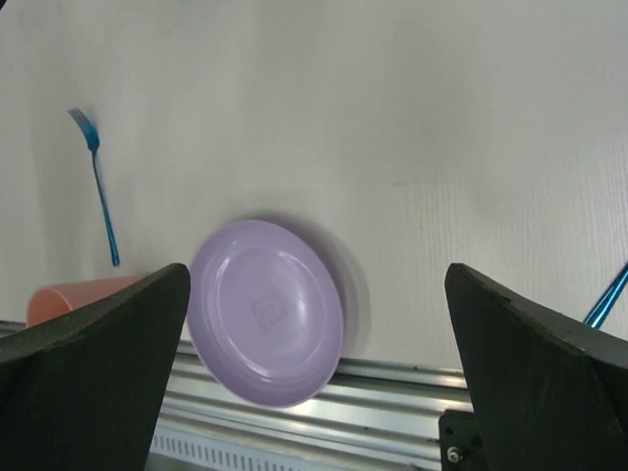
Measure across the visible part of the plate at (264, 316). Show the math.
Actual size ≈ 19.6 cm
Edge pixels: (265, 222), (265, 405)
Apparent size = 405 - 222 = 183 px
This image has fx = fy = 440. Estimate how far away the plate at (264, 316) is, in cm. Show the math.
Depth = focal length × actual size / apparent size = 440 × 19.6 / 183 = 47.1 cm
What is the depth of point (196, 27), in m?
0.49
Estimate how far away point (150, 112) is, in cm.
53.0
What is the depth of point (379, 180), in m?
0.41
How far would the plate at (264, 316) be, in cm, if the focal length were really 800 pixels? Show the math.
Depth = focal length × actual size / apparent size = 800 × 19.6 / 183 = 85.7 cm
